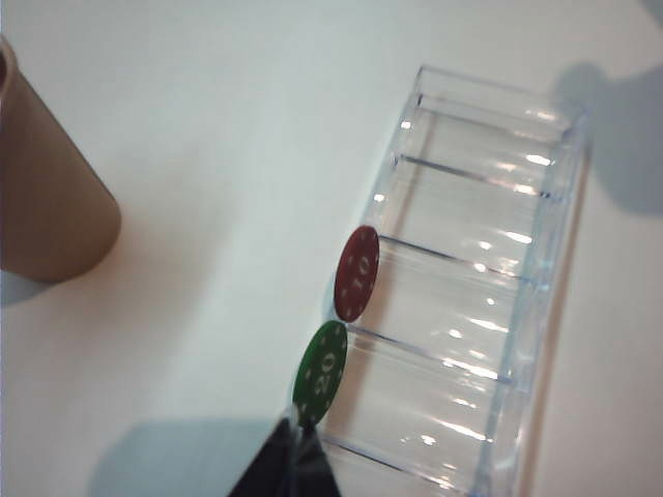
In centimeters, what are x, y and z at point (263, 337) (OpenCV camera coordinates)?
(-3.2, 3.6, 19.5)

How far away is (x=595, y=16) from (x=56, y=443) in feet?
1.06

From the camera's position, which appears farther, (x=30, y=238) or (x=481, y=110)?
(x=481, y=110)

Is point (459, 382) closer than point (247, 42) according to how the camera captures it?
Yes

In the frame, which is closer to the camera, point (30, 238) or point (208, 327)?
point (30, 238)

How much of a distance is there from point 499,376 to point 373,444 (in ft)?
0.18

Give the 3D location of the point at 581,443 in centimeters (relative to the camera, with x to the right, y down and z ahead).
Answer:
(8.9, 7.1, 17.4)

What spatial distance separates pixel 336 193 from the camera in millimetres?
219

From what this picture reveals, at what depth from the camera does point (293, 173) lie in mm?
225

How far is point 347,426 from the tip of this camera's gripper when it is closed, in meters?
0.09

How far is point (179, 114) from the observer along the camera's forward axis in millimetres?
242

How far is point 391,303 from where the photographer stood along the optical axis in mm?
197

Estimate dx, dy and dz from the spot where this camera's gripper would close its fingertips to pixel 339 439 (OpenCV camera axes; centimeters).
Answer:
(0.9, 3.4, 8.4)

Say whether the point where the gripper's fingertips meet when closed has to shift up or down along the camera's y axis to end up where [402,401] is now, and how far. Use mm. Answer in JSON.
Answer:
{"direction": "down", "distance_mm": 21}

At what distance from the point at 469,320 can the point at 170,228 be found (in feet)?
0.46

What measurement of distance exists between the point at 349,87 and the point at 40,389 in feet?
0.64

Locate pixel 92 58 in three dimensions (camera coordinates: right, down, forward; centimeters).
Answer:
(-13.6, -10.5, 25.9)

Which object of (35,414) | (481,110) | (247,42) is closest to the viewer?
(35,414)

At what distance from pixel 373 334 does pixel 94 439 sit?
11.6cm

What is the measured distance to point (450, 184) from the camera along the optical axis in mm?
217

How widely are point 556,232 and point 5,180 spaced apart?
20.5 centimetres

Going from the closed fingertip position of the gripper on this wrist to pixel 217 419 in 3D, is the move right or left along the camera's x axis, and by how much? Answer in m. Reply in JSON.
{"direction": "left", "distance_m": 0.039}

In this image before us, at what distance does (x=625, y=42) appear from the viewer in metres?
0.24

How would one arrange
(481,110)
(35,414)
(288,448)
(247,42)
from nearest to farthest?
(288,448) → (35,414) → (481,110) → (247,42)

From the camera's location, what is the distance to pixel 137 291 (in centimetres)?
20.6

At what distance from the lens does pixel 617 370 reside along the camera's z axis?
18.3 centimetres

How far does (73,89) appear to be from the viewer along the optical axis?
25.2 cm
